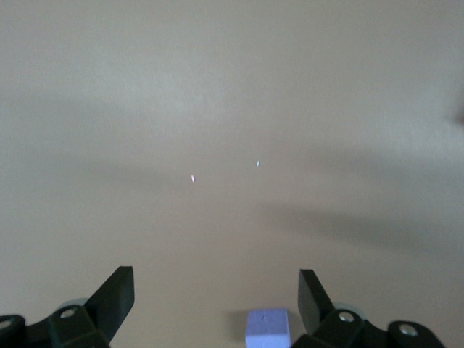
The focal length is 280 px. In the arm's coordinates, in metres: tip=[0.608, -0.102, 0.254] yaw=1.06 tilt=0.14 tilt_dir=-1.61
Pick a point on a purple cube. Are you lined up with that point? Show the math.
Purple cube: pixel (267, 328)
Going straight down, the gripper lands at: (249, 192)
Gap right in the picture ≈ 0.029 m
Gap up in the picture ≈ -0.191 m
Picture right, in the arm's axes = (cos(yaw), sin(yaw)) = (cos(1.06), sin(1.06)) = (0.489, 0.872)
Picture up, in the arm's axes = (-sin(yaw), cos(yaw)) = (-0.872, 0.489)
Move = gap right * picture right + gap up * picture up = 0.029 * (0.489, 0.872) + (-0.191) * (-0.872, 0.489) = (0.181, -0.068) m
New position = tip + move = (0.608, -0.102) + (0.181, -0.068) = (0.789, -0.170) m
Length of the move = sqrt(0.181^2 + (-0.068)^2) = 0.193 m
Lined up (within 0.02 m)? 0.193 >= 0.02, so no
